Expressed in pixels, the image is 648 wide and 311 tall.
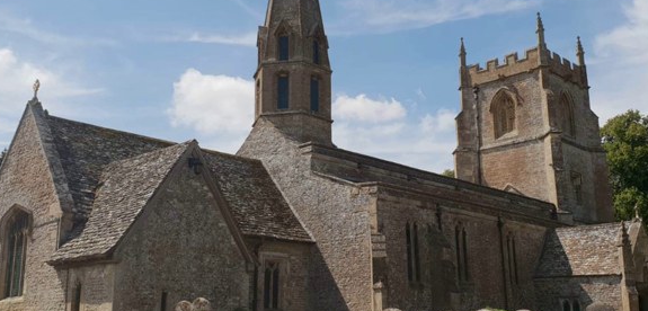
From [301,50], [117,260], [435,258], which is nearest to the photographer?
[117,260]

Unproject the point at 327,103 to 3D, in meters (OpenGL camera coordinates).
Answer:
(0.17, 2.52, -32.20)

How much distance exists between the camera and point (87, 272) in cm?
1841

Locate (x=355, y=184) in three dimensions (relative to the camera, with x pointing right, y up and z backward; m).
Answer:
(1.22, -1.10, -25.60)

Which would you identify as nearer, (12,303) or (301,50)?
(12,303)

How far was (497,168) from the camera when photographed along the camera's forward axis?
4621cm

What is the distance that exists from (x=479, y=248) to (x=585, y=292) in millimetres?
6043

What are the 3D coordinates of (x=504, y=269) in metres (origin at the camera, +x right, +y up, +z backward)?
(8.44, -5.35, -30.96)

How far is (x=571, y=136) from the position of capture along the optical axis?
151ft

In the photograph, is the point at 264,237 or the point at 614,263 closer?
the point at 264,237

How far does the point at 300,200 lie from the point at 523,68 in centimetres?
2462

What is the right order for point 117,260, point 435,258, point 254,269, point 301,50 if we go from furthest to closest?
point 301,50 > point 435,258 > point 254,269 > point 117,260

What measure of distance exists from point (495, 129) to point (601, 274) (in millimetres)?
17622

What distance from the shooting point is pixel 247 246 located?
22.8 m

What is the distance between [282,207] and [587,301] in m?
15.3

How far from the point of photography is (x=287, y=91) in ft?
103

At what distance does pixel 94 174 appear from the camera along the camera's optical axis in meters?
22.5

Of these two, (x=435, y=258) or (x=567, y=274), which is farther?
(x=567, y=274)

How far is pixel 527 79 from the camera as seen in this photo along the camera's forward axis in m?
45.6

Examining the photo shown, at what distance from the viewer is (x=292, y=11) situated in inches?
1283

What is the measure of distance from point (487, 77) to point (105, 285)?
3616 cm

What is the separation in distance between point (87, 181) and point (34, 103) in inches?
157

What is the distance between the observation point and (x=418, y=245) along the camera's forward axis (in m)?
26.5
